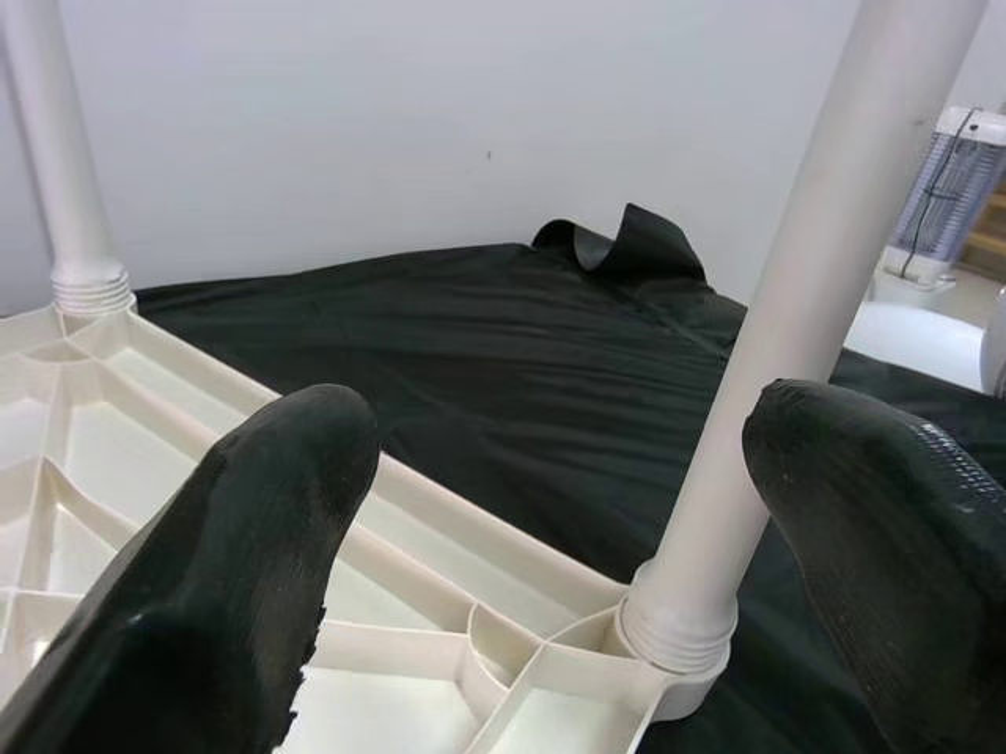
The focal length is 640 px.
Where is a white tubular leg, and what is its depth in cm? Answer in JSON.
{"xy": [906, 46], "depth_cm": 17.7}
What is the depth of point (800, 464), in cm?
8.6
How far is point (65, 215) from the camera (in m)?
0.46
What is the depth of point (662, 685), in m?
0.28
